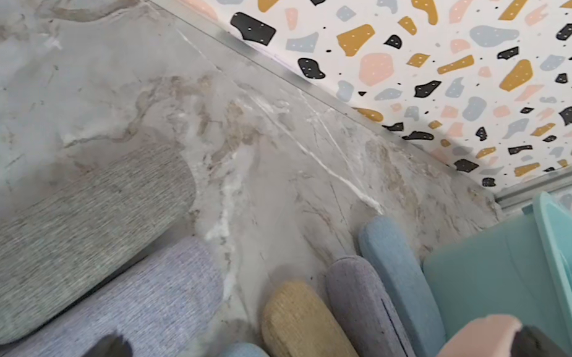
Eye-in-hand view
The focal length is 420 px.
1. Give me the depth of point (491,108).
about 612 millimetres
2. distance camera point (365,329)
about 394 millimetres
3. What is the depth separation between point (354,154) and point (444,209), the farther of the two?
about 112 millimetres
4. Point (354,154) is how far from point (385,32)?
about 151 millimetres
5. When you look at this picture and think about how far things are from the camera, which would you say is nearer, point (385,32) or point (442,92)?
point (385,32)
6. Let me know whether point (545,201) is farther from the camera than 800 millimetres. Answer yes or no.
no
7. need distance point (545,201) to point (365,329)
about 243 millimetres
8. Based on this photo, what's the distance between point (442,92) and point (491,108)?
about 97 millimetres
